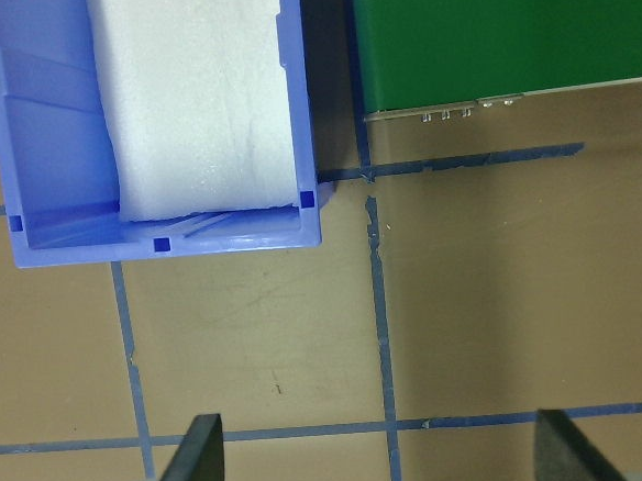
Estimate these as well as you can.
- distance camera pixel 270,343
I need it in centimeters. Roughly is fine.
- about 48 centimeters
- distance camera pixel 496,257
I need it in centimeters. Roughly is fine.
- about 45 centimeters
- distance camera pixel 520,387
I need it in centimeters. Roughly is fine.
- about 46 centimeters
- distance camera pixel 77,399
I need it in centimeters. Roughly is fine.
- about 50 centimeters
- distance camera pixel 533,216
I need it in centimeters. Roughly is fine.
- about 44 centimeters
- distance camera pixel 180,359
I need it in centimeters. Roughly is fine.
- about 49 centimeters
